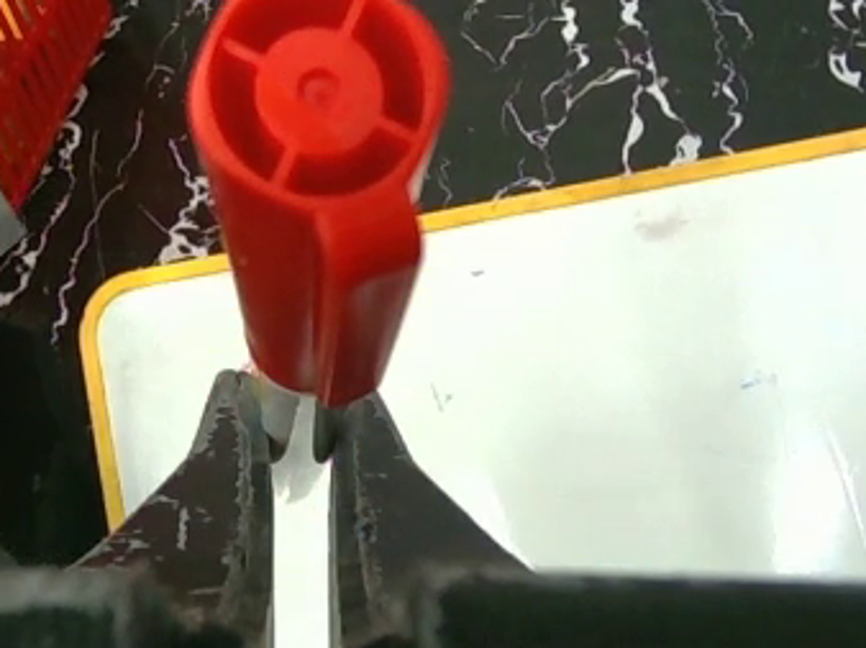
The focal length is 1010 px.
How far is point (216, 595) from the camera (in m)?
0.075
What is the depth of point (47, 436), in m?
0.348
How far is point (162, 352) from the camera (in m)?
0.327
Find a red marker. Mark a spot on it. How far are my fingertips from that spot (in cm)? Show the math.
Where the fingertips would meet: at (308, 408), depth ≈ 14.9 cm
Red marker: at (318, 85), depth ≈ 6.3 cm
Forward = object depth - fingertip depth = 6.3 - 14.9 = -8.6 cm
Right of the fingertips ≈ 0.2 cm
Down from the fingertips ≈ -3.1 cm
Straight-line distance = √(forward² + right² + down²) = √((-8.6)² + 0.2² + (-3.1)²) = 9.1 cm
